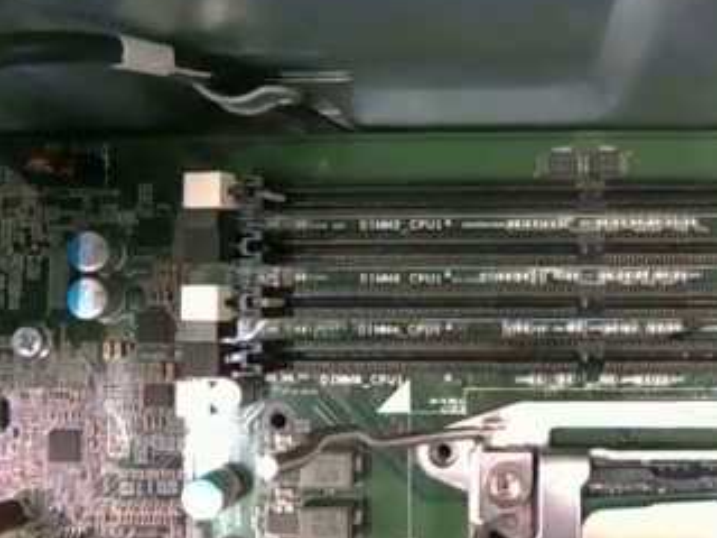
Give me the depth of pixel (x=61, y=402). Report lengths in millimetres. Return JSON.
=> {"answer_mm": 186}
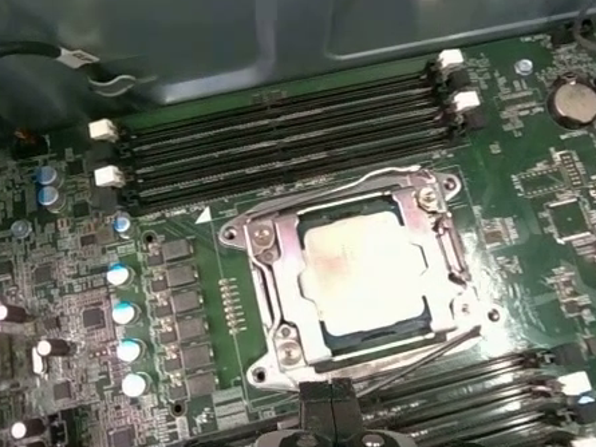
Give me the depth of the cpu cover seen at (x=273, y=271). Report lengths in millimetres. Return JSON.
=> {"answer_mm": 208}
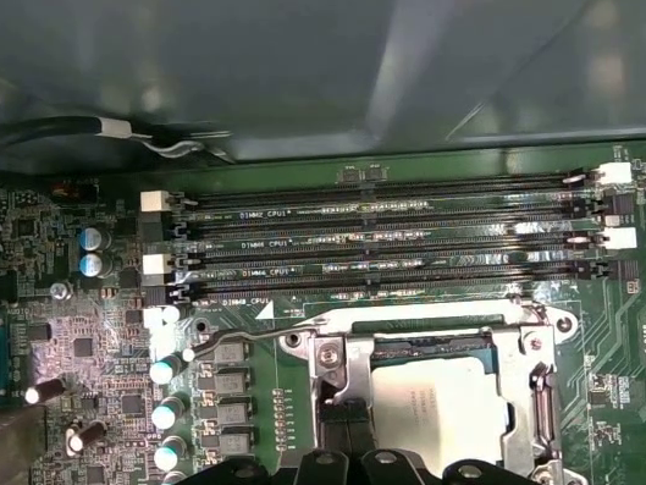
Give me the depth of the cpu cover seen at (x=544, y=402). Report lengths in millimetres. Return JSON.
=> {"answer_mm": 162}
